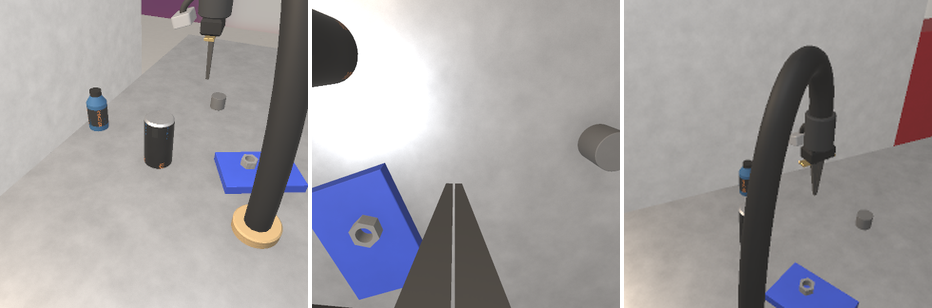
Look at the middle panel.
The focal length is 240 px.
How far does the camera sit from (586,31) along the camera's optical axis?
0.26 meters

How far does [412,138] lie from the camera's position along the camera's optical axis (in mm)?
284

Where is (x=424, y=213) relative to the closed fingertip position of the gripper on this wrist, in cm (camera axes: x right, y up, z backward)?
(-4.9, -6.2, -19.2)

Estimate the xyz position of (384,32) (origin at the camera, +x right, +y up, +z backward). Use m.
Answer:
(-0.084, 0.124, -0.244)

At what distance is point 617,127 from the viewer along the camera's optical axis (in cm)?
29.5

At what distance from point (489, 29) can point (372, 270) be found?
0.33 metres

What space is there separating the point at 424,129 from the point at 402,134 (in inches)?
1.08

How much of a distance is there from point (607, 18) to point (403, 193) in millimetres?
296

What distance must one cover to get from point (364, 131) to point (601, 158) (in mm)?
262

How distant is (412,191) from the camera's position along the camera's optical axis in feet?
1.01

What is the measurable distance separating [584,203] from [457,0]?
28.5cm

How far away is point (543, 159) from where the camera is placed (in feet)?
0.99

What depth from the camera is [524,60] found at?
262 millimetres

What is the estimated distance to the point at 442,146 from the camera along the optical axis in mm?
289

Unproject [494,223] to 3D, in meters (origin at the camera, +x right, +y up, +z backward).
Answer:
(0.037, -0.094, -0.331)

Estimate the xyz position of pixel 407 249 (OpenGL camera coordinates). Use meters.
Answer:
(-0.076, -0.124, -0.311)

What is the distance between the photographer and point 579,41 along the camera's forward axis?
26.0cm

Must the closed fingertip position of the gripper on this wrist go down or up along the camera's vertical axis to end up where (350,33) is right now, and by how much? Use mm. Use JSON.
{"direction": "up", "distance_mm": 139}

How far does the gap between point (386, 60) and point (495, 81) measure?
0.12 m

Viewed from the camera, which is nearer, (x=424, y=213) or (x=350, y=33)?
(x=350, y=33)

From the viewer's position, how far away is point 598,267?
0.37m
